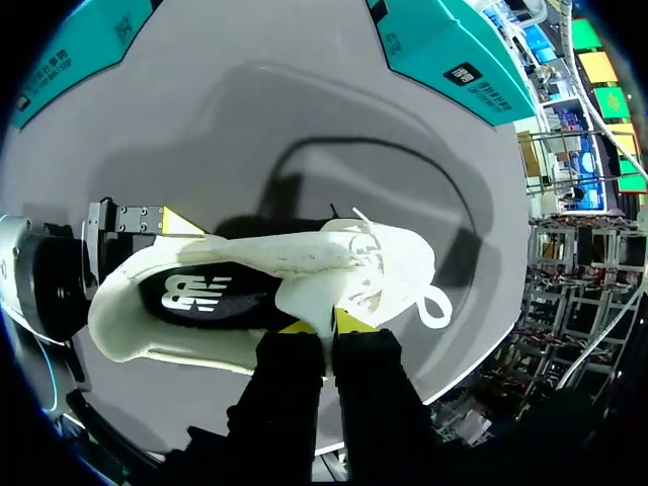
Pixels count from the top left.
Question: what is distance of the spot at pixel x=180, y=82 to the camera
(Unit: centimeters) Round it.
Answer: 15cm

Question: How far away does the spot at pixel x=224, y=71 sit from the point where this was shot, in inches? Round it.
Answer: 7in

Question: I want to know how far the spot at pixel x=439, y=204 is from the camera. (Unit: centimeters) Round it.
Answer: 28cm

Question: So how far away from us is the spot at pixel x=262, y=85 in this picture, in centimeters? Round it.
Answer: 19cm

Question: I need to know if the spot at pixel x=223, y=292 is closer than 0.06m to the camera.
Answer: No

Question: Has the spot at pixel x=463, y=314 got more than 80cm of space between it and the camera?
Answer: No

